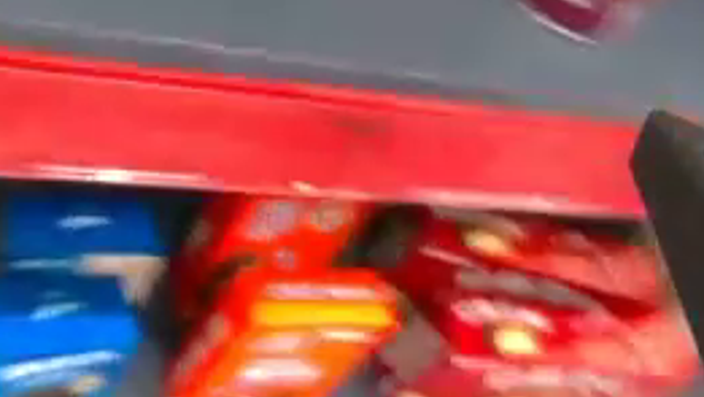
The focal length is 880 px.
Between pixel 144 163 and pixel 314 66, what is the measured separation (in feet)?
0.222

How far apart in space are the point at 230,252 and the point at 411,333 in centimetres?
18.3

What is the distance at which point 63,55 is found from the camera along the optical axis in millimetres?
260

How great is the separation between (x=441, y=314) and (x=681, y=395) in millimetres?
354

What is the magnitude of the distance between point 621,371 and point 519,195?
0.458 meters

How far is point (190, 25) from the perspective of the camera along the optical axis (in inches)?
11.29

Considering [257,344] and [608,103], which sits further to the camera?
[257,344]

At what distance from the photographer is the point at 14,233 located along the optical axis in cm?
53.3

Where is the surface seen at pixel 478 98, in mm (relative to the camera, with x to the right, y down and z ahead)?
(47, -38, 347)

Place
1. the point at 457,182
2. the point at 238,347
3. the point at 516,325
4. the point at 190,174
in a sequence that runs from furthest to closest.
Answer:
the point at 516,325 > the point at 238,347 > the point at 457,182 > the point at 190,174

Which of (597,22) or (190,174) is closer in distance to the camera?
(190,174)

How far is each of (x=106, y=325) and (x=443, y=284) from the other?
30.4cm

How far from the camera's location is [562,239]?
818 mm

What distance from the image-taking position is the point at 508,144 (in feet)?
1.183

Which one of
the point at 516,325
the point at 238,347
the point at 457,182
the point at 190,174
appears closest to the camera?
the point at 190,174

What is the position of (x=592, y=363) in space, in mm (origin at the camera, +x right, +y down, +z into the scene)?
(195, 135, 767)

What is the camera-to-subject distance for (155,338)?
680mm

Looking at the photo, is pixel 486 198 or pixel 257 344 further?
pixel 257 344

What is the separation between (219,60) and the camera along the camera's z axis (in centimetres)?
28.7

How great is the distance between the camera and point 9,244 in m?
0.530

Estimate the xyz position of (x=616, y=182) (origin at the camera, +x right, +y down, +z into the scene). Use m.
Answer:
(0.114, -0.007, 0.406)

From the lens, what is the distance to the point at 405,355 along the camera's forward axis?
0.747 metres

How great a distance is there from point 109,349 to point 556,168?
293 millimetres
